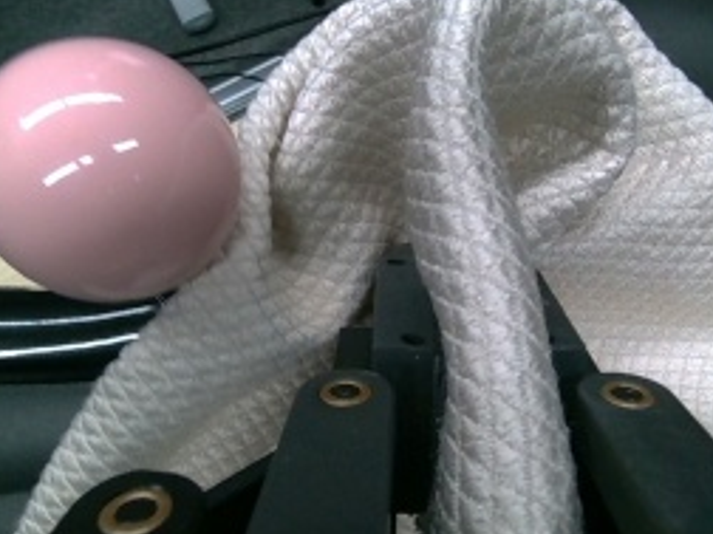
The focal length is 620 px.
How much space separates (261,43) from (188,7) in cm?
18.3

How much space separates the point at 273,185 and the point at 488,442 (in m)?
0.08

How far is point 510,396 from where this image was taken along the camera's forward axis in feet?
0.25

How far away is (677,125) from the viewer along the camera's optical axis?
145 millimetres

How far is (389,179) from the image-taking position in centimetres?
14.3

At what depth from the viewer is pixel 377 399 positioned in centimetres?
7.5

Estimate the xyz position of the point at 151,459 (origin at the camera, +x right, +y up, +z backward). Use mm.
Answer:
(-50, -47, -154)

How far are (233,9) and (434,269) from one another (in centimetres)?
136.8

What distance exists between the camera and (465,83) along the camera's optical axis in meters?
0.10

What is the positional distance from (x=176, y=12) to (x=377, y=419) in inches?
55.31

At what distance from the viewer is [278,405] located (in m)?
0.16

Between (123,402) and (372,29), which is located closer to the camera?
(372,29)

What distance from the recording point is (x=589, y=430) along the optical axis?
0.07 metres

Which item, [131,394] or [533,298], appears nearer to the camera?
[533,298]

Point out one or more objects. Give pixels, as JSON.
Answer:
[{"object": "white waffle-weave cloth", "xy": [536, 213]}, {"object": "pink ball", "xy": [100, 168]}]

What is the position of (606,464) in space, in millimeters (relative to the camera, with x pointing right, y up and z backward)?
(27, -22, -65)

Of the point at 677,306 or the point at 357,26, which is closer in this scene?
the point at 357,26

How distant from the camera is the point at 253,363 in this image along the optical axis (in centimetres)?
15.2
